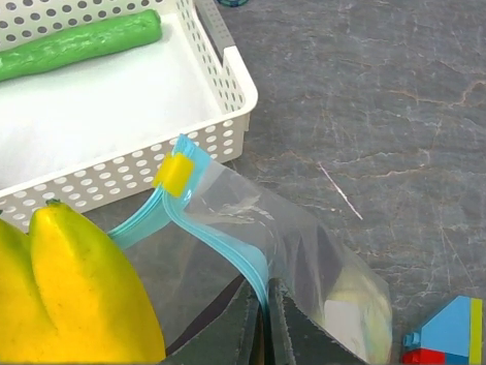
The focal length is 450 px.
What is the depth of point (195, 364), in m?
0.079
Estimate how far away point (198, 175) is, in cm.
16.3
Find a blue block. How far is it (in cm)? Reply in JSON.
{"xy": [446, 329], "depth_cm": 34.8}
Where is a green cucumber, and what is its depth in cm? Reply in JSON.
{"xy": [96, 39], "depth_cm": 42.8}
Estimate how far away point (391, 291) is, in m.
0.388
